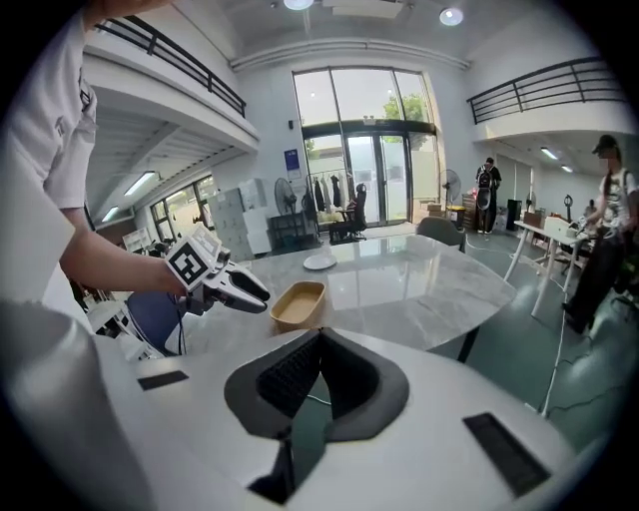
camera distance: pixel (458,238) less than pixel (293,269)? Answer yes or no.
No
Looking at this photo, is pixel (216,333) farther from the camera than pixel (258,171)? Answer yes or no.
No
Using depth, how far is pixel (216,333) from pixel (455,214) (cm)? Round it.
439 cm
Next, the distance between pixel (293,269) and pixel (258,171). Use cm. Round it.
338 cm
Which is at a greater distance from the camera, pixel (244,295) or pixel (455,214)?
Pixel (455,214)
